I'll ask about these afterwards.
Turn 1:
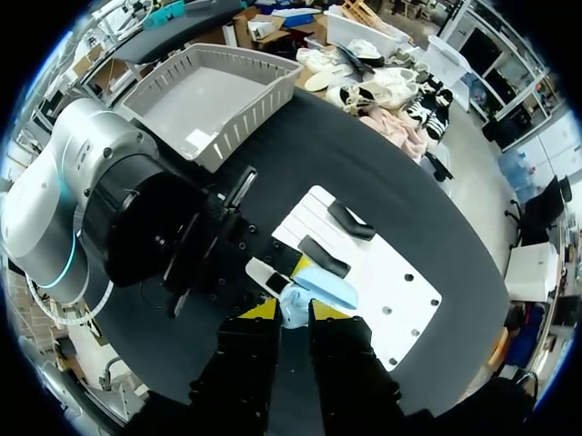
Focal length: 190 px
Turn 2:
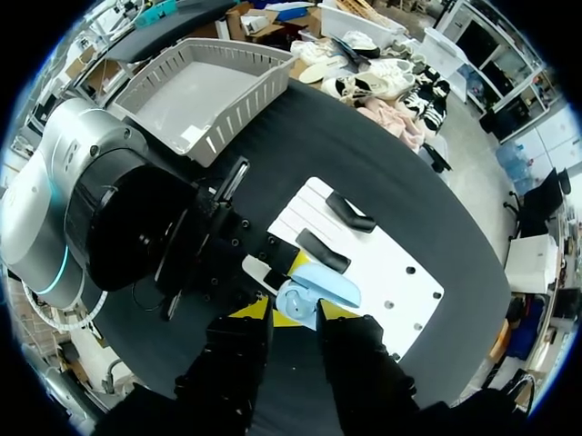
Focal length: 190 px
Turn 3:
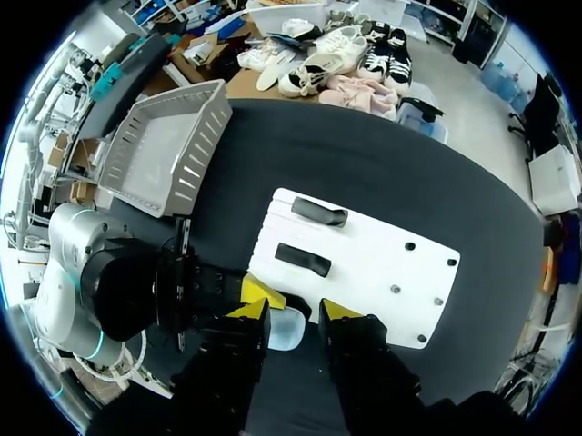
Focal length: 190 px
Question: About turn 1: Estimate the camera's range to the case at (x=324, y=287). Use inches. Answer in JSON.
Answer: {"result_in": 4.5}

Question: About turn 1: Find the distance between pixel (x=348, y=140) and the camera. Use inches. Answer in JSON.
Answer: {"result_in": 11.8}

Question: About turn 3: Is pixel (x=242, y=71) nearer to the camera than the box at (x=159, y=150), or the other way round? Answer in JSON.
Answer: {"result": "box at (x=159, y=150)"}

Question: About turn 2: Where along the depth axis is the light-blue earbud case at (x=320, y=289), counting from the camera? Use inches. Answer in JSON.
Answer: {"result_in": 4.4}

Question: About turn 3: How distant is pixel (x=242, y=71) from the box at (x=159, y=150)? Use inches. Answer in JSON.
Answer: {"result_in": 23.6}

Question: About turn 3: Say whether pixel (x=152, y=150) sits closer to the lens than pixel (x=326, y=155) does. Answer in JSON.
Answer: {"result": false}

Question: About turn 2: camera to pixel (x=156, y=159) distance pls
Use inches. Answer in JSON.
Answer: {"result_in": 10.5}

